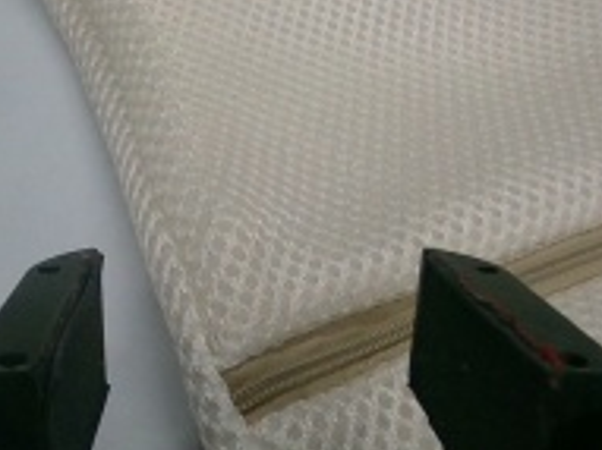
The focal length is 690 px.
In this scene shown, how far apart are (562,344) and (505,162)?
99 millimetres

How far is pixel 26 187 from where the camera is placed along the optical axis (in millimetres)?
152

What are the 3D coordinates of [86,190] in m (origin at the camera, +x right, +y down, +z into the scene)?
(-0.050, -0.008, 0.154)

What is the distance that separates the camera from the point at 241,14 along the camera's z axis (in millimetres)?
191

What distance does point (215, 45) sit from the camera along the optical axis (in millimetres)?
184

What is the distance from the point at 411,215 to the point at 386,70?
0.180 ft

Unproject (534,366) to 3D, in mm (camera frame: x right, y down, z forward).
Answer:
(24, 15, 76)

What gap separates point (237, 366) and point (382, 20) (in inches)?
4.73

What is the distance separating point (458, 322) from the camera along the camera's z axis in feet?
0.30

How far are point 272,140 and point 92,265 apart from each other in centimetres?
8.4

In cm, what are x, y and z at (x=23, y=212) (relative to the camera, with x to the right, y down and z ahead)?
(-6.3, -0.3, 14.8)

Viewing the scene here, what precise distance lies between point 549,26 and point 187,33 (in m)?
0.10

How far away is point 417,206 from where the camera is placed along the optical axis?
0.15 m

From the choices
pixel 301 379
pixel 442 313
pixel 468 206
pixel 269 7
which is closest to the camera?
pixel 442 313

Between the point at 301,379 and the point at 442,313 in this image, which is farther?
the point at 301,379

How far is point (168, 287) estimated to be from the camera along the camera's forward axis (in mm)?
122

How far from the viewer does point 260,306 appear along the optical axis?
0.403ft

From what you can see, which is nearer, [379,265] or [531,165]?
[379,265]

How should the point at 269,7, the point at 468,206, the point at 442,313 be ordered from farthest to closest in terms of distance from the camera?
the point at 269,7 → the point at 468,206 → the point at 442,313

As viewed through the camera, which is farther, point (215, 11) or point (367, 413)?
point (215, 11)

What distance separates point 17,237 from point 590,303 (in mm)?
123

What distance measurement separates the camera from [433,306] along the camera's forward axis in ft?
0.32

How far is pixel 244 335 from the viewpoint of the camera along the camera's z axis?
119 mm
